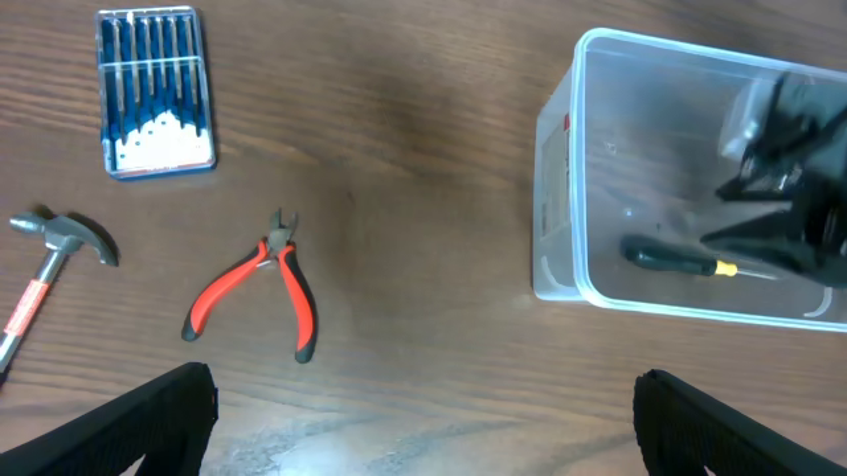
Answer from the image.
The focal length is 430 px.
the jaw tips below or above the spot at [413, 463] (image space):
Above
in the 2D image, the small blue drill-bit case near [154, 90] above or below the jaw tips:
Above
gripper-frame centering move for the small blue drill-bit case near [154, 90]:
Left 20.5 cm; up 3.1 cm
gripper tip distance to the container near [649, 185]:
34.6 cm
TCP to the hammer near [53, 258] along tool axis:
17.8 cm
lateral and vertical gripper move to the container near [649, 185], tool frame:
Right 19.3 cm; down 5.0 cm
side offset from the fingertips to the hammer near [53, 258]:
Left 24.9 cm
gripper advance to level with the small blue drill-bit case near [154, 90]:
26.4 cm
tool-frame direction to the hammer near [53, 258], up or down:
Down
